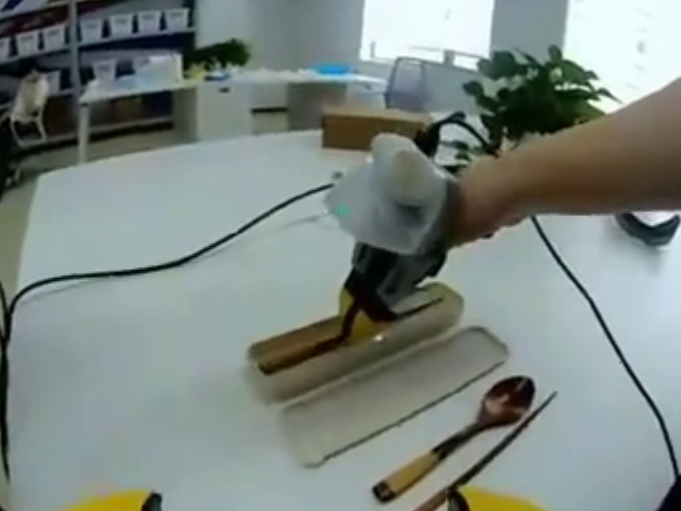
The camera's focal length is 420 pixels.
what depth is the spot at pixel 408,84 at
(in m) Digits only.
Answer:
2.208
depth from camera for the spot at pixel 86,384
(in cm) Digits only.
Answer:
31.3
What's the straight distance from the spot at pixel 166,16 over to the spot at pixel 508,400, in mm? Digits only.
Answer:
4814
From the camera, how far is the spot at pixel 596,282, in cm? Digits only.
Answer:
51.3
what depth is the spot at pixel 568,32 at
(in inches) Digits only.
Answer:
85.8
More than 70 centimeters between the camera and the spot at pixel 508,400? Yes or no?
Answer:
no
